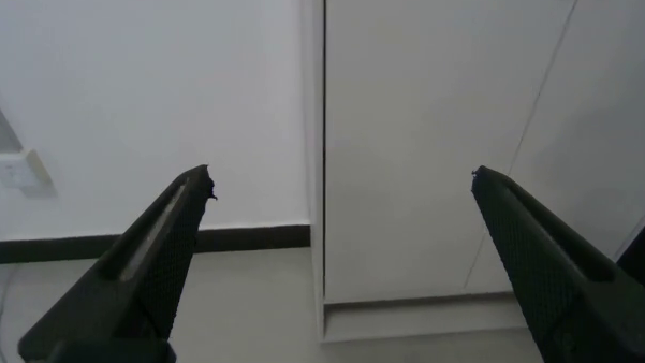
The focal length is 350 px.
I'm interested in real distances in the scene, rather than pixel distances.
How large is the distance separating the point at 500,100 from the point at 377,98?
11.7cm

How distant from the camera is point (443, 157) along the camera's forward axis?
13.81 inches

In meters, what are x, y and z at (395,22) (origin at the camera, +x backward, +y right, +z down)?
(-0.271, 0.056, -0.123)

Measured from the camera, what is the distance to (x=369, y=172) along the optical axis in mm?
349

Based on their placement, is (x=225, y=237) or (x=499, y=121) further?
(x=225, y=237)

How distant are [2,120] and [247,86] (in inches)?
14.09

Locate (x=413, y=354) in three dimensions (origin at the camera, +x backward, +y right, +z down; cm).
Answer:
(-53.0, 14.1, 26.8)

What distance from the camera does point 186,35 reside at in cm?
46.3

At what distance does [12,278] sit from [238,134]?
503 millimetres

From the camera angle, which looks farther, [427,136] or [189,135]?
[189,135]

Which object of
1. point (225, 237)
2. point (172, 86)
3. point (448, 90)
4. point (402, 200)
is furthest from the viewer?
point (225, 237)

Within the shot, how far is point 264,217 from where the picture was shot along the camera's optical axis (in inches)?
24.90

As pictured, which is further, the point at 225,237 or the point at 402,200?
the point at 225,237

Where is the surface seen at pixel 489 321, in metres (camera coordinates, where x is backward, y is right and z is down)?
(-0.570, 0.277, 0.232)

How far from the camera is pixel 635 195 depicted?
0.395 metres

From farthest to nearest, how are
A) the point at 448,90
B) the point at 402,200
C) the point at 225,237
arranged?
the point at 225,237, the point at 402,200, the point at 448,90

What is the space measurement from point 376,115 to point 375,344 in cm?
38.8

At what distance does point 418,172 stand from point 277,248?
0.382 metres

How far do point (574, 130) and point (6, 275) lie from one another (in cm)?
89.2

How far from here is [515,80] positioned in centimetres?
31.1

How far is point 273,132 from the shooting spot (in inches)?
21.56

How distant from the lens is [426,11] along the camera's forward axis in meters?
0.270

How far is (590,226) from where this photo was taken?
1.391 ft
